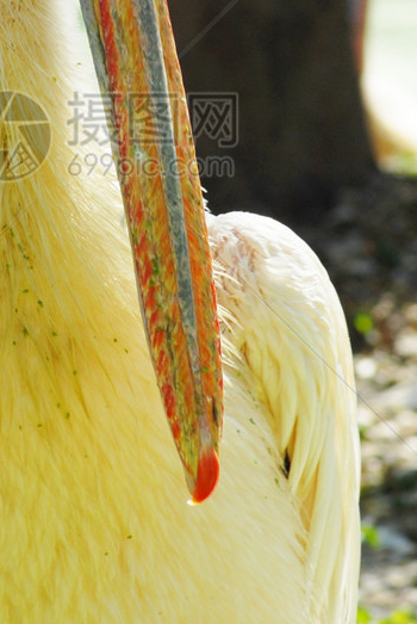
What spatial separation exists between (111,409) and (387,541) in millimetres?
3033

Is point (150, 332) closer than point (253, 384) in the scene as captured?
Yes

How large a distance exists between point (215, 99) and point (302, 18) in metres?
0.38

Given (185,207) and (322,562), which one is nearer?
(185,207)

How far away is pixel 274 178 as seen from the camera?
944cm

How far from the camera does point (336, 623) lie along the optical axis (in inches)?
178

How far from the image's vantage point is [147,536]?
377 cm

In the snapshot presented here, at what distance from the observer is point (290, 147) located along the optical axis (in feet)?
31.1

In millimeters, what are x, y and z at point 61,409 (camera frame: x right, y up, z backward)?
(-162, -107, -3703)

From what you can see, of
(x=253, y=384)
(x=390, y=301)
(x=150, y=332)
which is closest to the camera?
(x=150, y=332)

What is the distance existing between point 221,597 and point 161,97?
69 cm

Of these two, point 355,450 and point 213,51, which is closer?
point 355,450

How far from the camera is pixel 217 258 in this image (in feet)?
14.0

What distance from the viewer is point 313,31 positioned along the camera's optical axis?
9.46m

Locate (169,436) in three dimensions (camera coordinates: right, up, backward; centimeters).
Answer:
(-4, -14, -380)

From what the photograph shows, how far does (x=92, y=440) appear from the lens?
3721mm

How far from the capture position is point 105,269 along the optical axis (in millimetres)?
3786

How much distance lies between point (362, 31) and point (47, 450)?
23.9ft

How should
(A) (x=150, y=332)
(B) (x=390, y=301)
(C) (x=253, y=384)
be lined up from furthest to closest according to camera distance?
1. (B) (x=390, y=301)
2. (C) (x=253, y=384)
3. (A) (x=150, y=332)

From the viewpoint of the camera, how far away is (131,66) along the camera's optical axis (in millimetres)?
3481

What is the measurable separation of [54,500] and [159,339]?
0.32 m

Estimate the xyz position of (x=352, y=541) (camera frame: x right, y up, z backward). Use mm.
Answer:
(191, -304, -4507)

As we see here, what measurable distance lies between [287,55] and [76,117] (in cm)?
558
